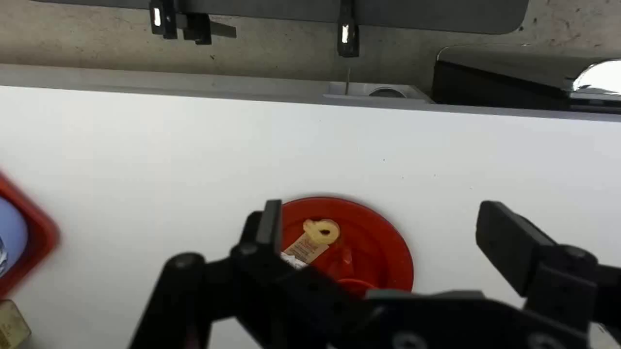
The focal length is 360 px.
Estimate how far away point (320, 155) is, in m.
0.496
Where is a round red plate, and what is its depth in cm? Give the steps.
Position in the image: (369, 245)
Opposite edges: (341, 278), (355, 203)
Size in pixels = √((355 - 341)² + (278 - 203)²) = 76 px
Actual size ≈ 10.4 cm
Depth = focal length · actual size / size in pixels = 360 · 10.4 / 76 = 49.3 cm
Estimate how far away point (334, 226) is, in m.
0.519
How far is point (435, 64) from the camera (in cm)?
119.3
